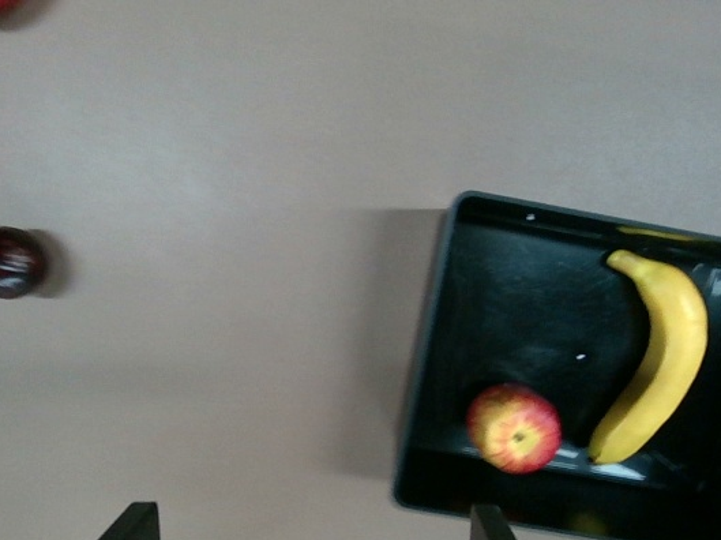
Consider two statements: the banana is to the right of the apple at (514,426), and the banana is to the left of the apple. Which statement holds, the second claim or the first claim? Answer: the first claim
Measuring horizontal pixel position from the image's left edge, is the banana nearer to that edge than the apple? Answer: no
